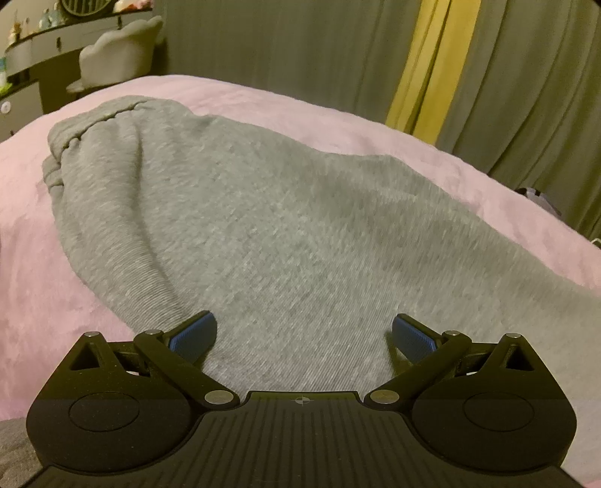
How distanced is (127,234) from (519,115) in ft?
4.02

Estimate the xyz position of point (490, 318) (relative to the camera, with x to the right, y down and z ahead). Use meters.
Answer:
(0.149, 0.055, 0.183)

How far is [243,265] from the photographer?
0.586 feet

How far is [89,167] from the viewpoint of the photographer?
0.518 ft

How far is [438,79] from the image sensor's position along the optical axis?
80.3 centimetres

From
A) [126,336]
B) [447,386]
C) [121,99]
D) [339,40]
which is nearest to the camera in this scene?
[447,386]

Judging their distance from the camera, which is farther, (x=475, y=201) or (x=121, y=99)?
(x=475, y=201)

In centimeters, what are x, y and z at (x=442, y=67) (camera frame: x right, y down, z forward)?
(50.3, -66.9, 76.7)

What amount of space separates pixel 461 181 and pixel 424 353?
0.32 m

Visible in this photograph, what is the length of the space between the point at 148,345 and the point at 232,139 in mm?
218

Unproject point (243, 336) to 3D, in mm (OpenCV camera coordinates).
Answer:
(-34, 48, 147)

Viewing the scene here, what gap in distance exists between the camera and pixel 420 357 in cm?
10.7

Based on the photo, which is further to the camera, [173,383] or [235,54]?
[235,54]

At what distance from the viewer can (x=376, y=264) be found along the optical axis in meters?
0.20

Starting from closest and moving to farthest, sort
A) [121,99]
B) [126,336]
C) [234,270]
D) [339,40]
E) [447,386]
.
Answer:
[447,386], [126,336], [234,270], [121,99], [339,40]

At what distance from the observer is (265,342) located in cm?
14.8

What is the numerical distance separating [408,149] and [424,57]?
0.74 m

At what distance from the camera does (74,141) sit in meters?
0.17

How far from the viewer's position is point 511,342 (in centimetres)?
7.5

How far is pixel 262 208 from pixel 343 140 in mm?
188

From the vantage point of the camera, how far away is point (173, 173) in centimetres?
21.7

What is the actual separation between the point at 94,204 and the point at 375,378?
0.21m
